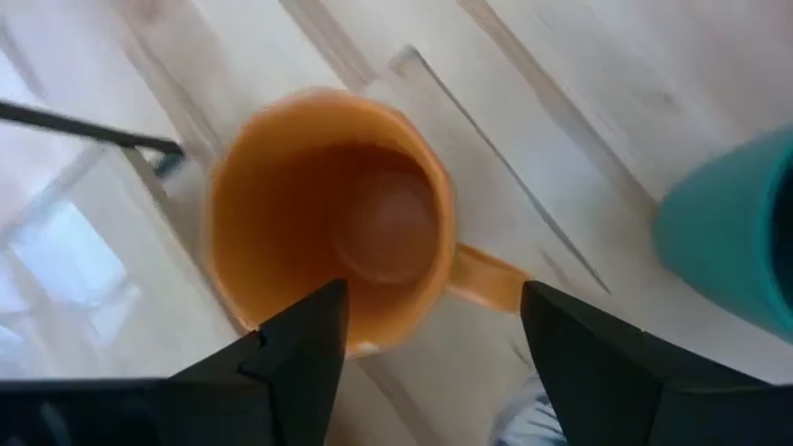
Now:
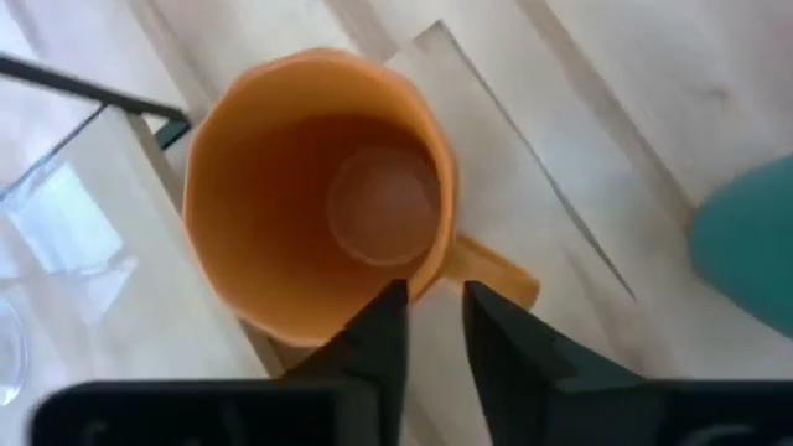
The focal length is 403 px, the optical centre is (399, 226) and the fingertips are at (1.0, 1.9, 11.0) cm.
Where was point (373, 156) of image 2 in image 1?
[372, 180]
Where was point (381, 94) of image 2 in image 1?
[378, 125]
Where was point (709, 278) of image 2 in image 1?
[672, 266]
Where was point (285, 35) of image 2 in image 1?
[270, 67]
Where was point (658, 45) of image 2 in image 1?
[610, 59]
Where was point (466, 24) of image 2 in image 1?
[437, 49]
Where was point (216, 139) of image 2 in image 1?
[232, 176]
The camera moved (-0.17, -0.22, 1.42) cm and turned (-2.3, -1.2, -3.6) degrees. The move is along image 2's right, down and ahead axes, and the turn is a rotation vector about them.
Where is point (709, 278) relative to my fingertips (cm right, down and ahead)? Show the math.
In image 1: (672, 266)
Lens distortion: small
Corrected for the turn = (672, 266) rotated by (2.3, 1.2, 3.6) degrees = (681, 268)
Parallax in x = 681 - 709 = -28 px
Pixels from centre = 681 - 399 = 282 px
Depth = (focal length × move right - pixels from centre × move ahead) / parallax = (403 × (-0.17) - 282 × 1.42) / (-28) = (-68.51 - 400.44) / (-28) = -468.95 / (-28) = 16.7 cm
Right of the camera ≈ 13.0 cm
Down from the camera ≈ 2.2 cm
Offset = (right, down, depth) - fingertips = (13.0, 2.2, 16.7) - (1.0, 1.9, 11.0) = (12.0, 0.3, 5.7) cm
Would closing now pinch that exact spot? no
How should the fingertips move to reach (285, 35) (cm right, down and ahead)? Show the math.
In image 1: (270, 67)
Lens distortion: small
Corrected for the turn = (270, 67) rotated by (2.3, 1.2, 3.6) degrees = (288, 41)
Parallax in y = 41 - 35 = 6 px, too small to triangulate
Depth by eye ≈ 22.2 cm
Right of the camera ≈ -6.4 cm
Down from the camera ≈ -10.7 cm
Offset = (right, down, depth) - fingertips = (-6.4, -10.7, 22.2) - (1.0, 1.9, 11.0) = (-7.4, -12.6, 11.2) cm
Would closing now pinch that exact spot? no
